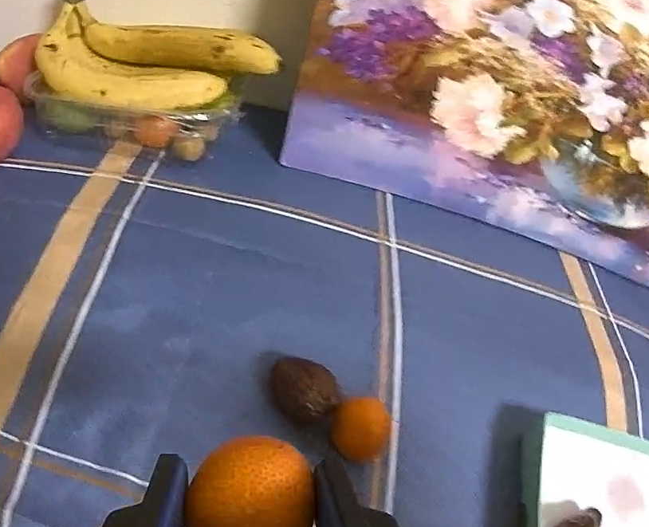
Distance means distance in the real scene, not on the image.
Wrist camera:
Please estimate how far the spot at pixel (x=420, y=438) lies from the spot at pixel (x=546, y=103). No need to be exact.

303 millimeters

How far away does the spot at pixel (x=95, y=28) sit from the point where this was shot? No need to be exact.

362 millimeters

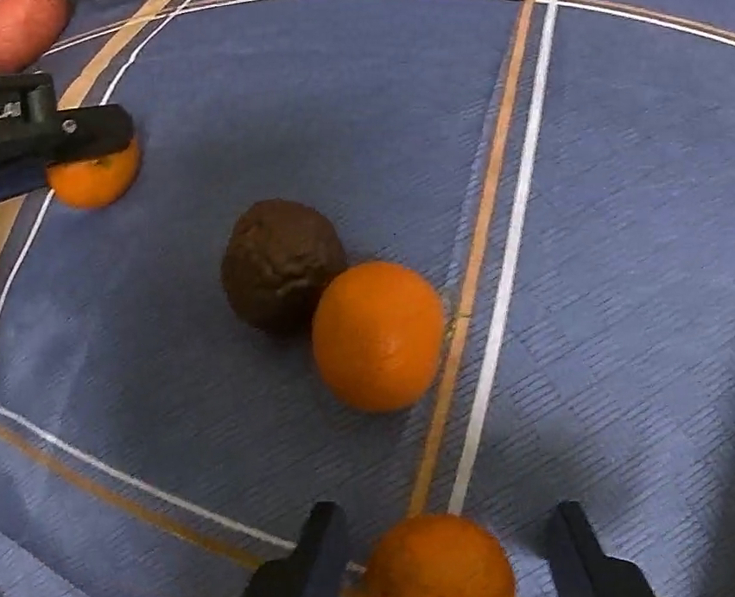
Please estimate how far the spot at pixel (x=142, y=504) lies from the spot at pixel (x=679, y=147). No need to be exact.

204 millimeters

How far away does the spot at pixel (x=259, y=584) sit from the point where this was shot? No need to be exact.

82 millimeters

